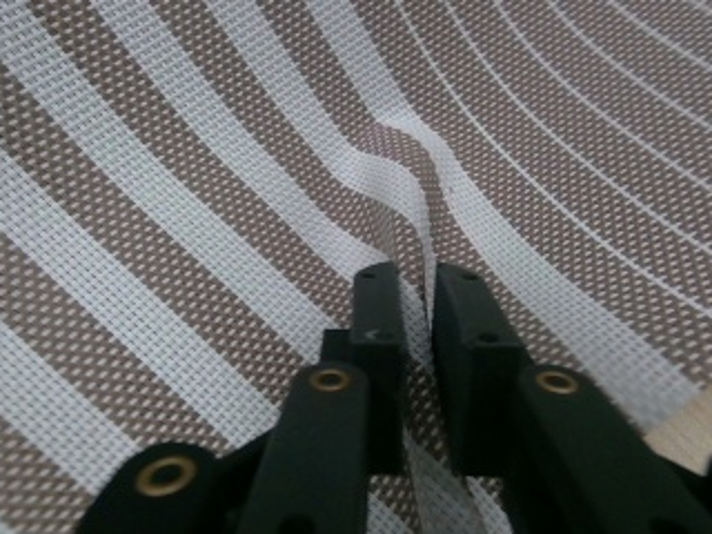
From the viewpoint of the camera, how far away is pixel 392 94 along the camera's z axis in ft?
0.518

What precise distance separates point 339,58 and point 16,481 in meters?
0.136

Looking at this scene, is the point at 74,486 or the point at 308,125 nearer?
the point at 74,486

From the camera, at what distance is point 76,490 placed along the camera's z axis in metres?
0.092

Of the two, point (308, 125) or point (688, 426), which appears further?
point (308, 125)

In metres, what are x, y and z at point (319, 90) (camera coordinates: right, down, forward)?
(-0.011, -0.056, 0.152)

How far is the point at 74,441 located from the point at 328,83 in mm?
118

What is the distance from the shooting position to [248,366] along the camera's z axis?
10.6 centimetres

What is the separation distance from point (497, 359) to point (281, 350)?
0.177ft

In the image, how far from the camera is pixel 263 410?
98 mm

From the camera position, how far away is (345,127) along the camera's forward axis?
153mm

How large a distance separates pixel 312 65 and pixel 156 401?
107mm

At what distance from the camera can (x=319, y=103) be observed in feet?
0.499

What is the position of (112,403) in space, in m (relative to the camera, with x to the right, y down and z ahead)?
(-0.049, 0.028, 0.099)

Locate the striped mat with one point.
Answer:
(172,190)

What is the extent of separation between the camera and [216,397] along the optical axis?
0.100m

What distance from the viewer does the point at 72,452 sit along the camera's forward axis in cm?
9.4

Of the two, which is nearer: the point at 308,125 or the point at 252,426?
the point at 252,426
